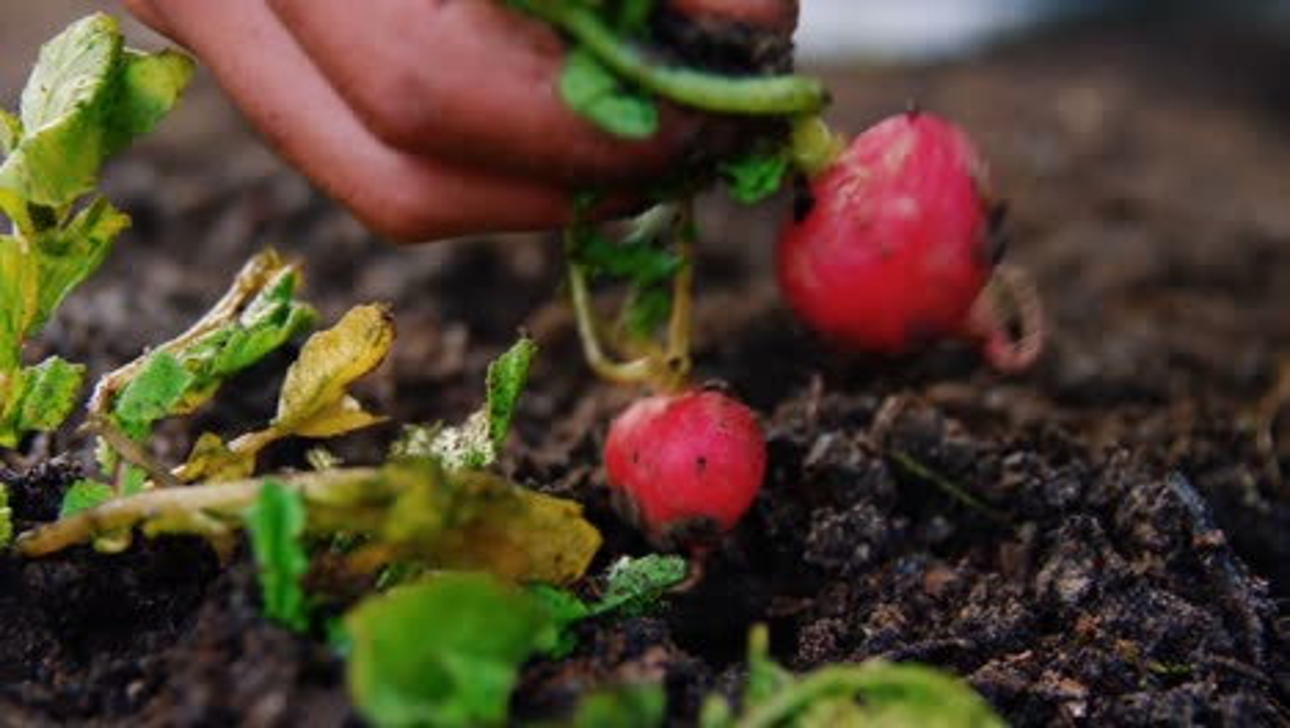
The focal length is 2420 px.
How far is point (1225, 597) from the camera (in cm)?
40.0
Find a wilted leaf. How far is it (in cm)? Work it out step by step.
Location: (489, 525)
Edges: (395, 503), (594, 552)
Apparent span = √((594 - 395)² + (552 - 503)²) = 205 px
Physical span ≈ 3.0 cm
Depth = focal length × physical span / apparent span = 2420 × 3.0 / 205 = 35.4 cm
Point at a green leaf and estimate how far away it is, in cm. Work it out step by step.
Location: (616, 597)
Edges: (552, 621), (684, 563)
Apparent span = √((684 - 552)² + (621 - 563)²) = 144 px
Physical span ≈ 2.2 cm
Depth = focal length × physical span / apparent span = 2420 × 2.2 / 144 = 37.0 cm
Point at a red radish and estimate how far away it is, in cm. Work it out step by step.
Location: (902, 246)
Edges: (842, 155), (999, 368)
Apparent span = √((999 - 842)² + (368 - 155)²) = 265 px
Physical span ≈ 4.2 cm
Depth = focal length × physical span / apparent span = 2420 × 4.2 / 265 = 38.4 cm
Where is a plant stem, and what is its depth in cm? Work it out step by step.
Location: (186, 506)
Edges: (15, 541), (379, 472)
Apparent span = √((379 - 15)² + (541 - 472)²) = 370 px
Physical span ≈ 5.3 cm
Depth = focal length × physical span / apparent span = 2420 × 5.3 / 370 = 34.7 cm
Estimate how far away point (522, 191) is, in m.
0.369
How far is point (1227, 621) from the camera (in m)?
0.396
